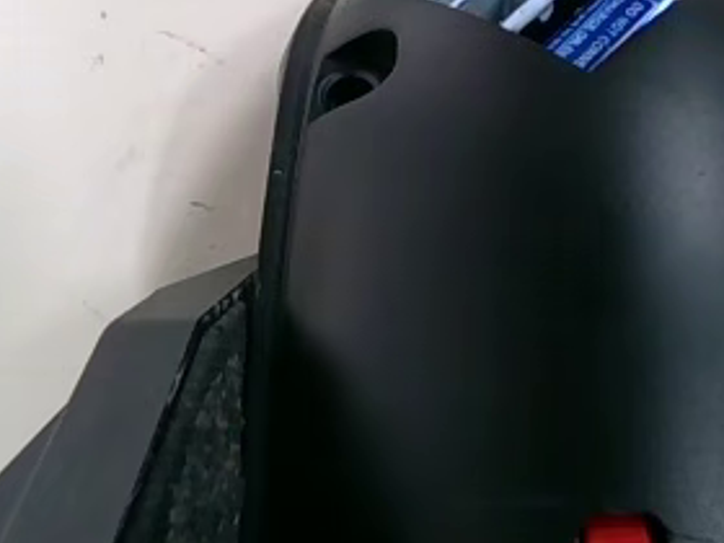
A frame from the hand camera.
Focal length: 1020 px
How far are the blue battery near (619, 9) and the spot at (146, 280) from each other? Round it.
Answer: 6 cm.
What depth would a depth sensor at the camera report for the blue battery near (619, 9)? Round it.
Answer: 9 cm.
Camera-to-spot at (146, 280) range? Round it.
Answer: 12 cm.
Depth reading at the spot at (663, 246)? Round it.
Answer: 8 cm.
